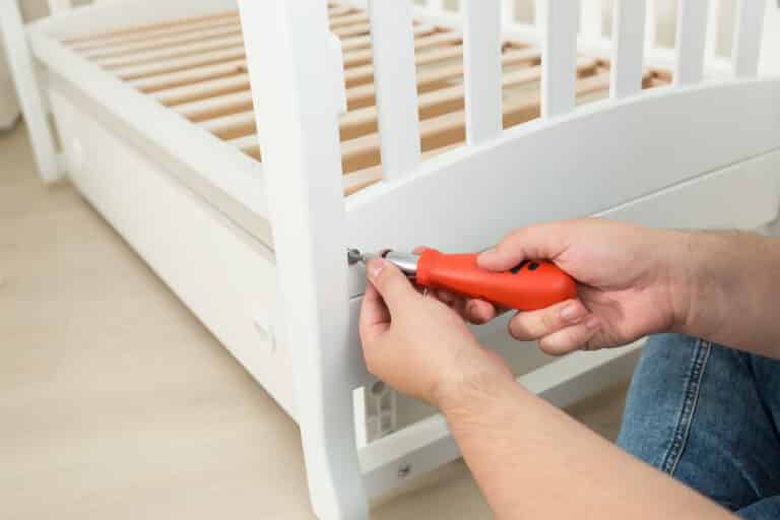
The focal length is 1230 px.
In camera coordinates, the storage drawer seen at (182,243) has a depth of 1.59 m.
